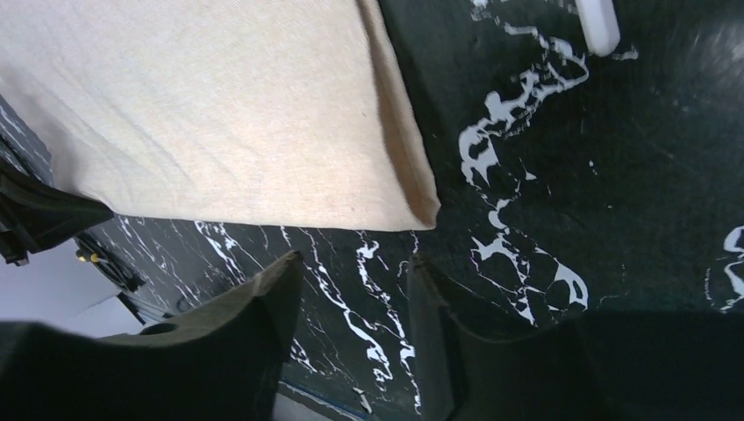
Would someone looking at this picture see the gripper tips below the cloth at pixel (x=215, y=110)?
Yes.
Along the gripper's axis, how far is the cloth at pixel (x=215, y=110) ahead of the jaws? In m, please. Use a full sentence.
Looking down the gripper's axis, the fingertips are behind the cloth at pixel (x=215, y=110) by 0.116 m.
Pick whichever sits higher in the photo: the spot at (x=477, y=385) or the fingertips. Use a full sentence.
The fingertips are higher in the photo.
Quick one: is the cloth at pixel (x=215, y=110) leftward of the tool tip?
Yes.
